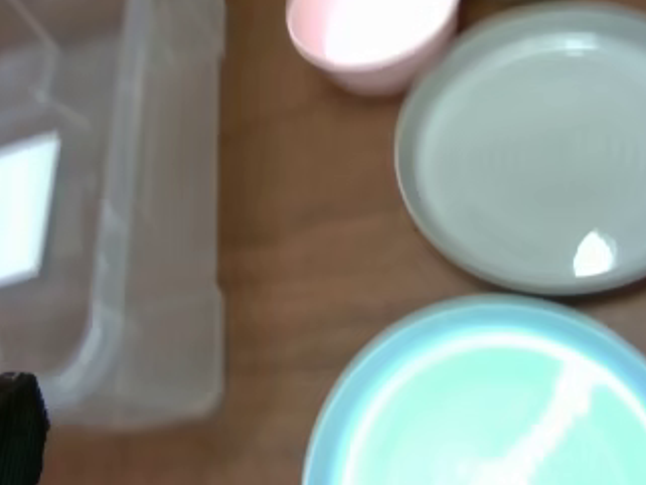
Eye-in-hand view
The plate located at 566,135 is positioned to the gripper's right.
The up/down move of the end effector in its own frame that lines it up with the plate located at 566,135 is 71 mm down.
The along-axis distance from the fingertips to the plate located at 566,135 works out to 293 mm.
